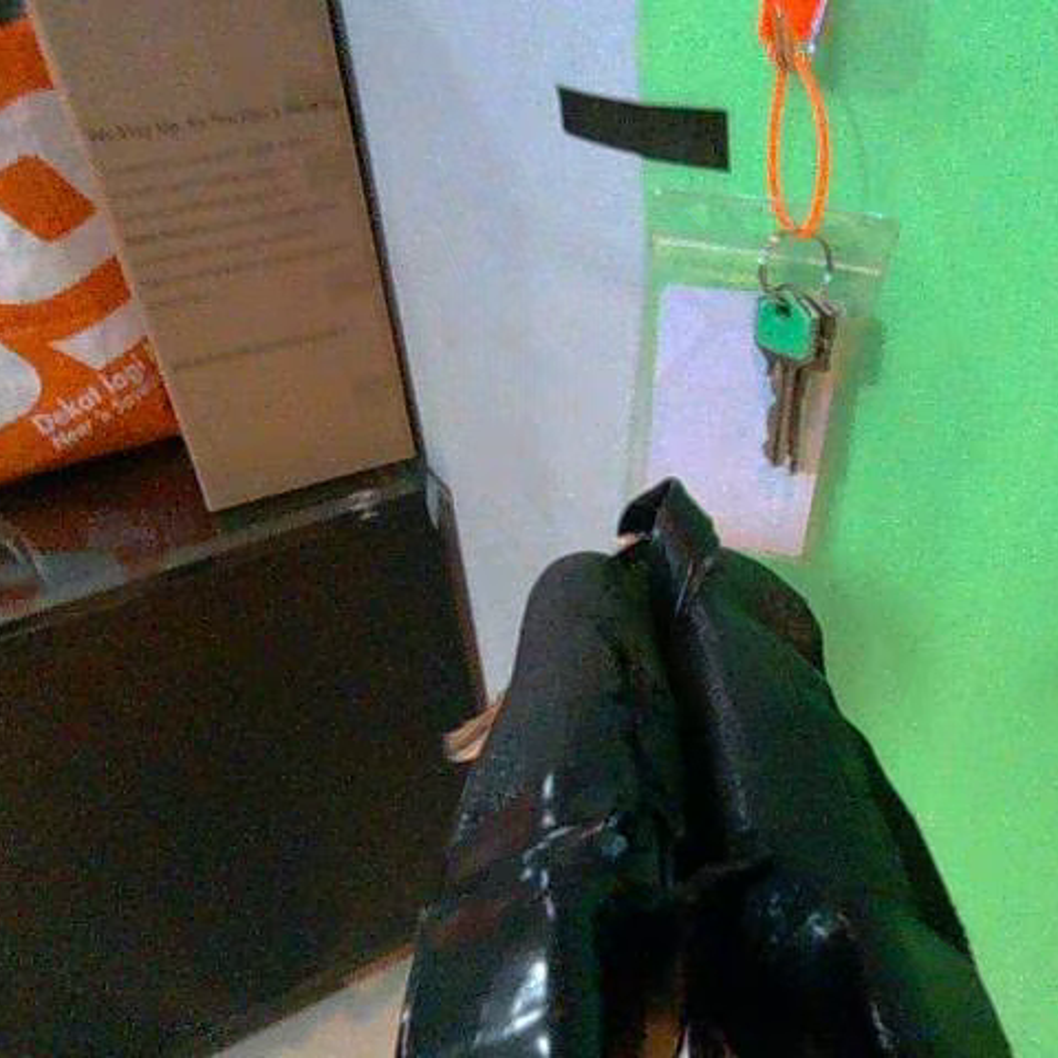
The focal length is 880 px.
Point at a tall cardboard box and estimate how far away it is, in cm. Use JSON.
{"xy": [228, 243], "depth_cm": 56.7}
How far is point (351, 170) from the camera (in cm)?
58.0
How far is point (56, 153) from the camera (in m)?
0.626
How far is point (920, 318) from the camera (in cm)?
21.9
